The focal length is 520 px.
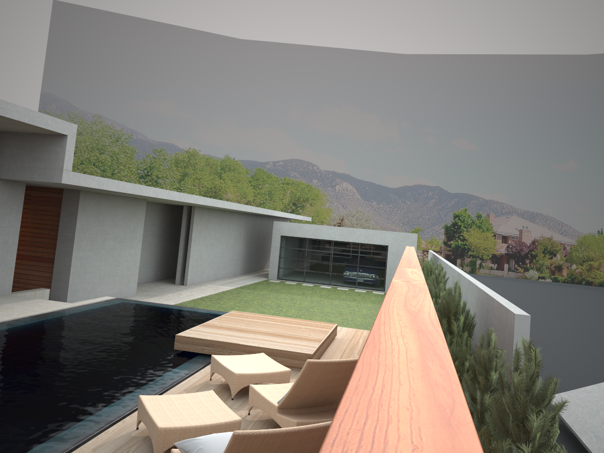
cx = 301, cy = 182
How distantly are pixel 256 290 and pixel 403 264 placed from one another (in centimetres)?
1709

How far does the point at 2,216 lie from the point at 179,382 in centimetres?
647

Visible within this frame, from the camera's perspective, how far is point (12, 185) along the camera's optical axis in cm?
1064

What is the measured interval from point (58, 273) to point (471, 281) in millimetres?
9714

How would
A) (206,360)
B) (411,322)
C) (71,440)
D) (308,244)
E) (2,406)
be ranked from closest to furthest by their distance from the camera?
(411,322), (71,440), (2,406), (206,360), (308,244)

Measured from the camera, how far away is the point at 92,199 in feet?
43.7

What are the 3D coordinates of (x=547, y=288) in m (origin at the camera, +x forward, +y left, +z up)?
(41.64, -19.58, -8.42)

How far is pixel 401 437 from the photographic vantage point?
0.51 m

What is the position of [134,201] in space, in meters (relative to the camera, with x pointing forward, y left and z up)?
(15.33, 4.93, -0.55)

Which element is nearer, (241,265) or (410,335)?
(410,335)

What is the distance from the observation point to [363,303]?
63.0 feet

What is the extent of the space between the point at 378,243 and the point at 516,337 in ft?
57.9

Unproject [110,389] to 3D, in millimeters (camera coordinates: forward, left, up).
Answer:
(5669, 2082, -2250)

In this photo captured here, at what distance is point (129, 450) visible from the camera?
424 centimetres

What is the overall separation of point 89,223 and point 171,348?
267 inches

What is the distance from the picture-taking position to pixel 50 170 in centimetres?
992

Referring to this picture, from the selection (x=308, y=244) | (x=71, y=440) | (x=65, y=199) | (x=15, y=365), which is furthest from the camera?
(x=308, y=244)

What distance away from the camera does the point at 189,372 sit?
21.5 ft

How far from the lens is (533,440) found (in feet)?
10.9

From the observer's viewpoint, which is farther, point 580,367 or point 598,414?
point 580,367

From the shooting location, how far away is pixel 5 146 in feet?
33.4

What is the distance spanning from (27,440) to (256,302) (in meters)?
12.9

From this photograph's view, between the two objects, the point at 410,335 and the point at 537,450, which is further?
the point at 537,450
